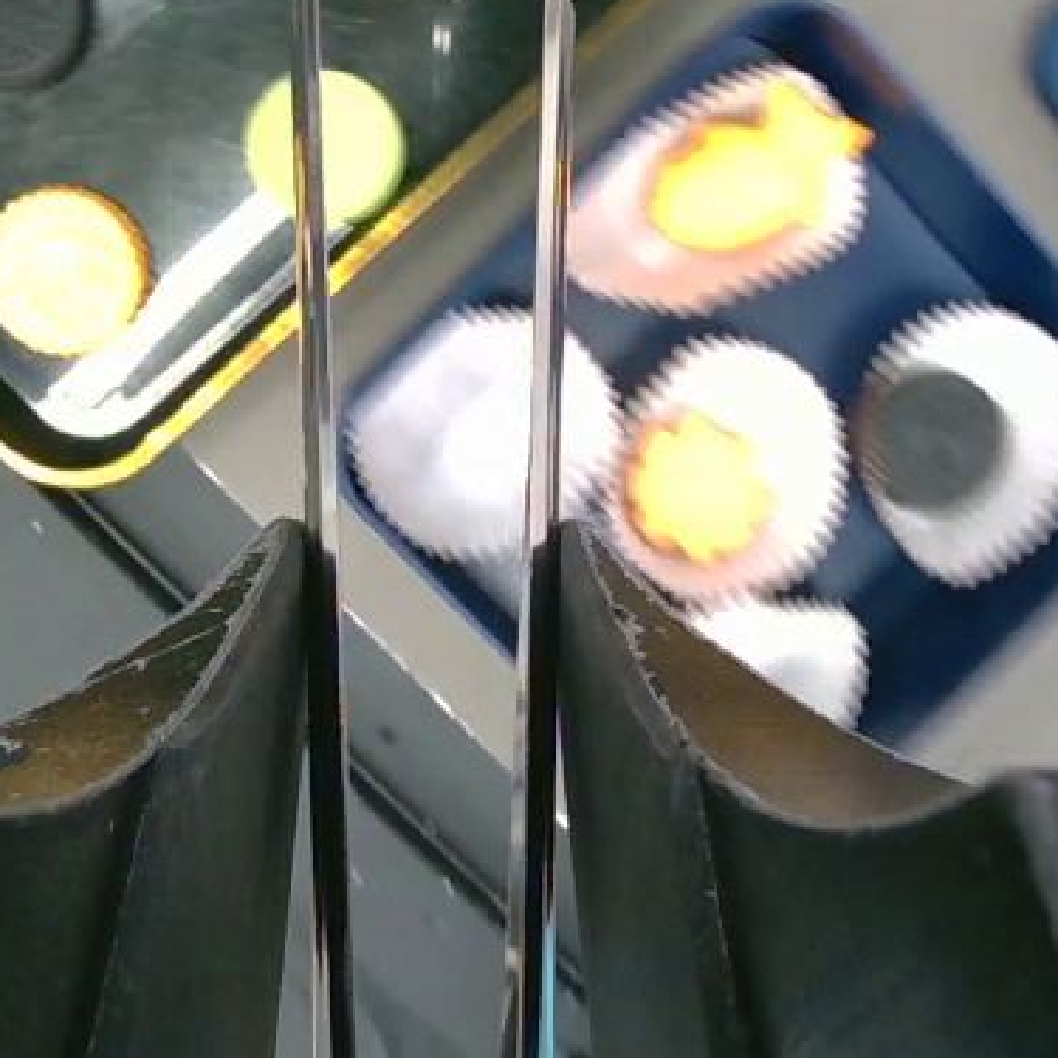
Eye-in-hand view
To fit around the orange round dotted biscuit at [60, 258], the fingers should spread 4.8 cm.
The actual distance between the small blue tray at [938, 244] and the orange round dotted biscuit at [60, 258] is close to 27.0 cm.
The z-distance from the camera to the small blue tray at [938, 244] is 35.2 cm.
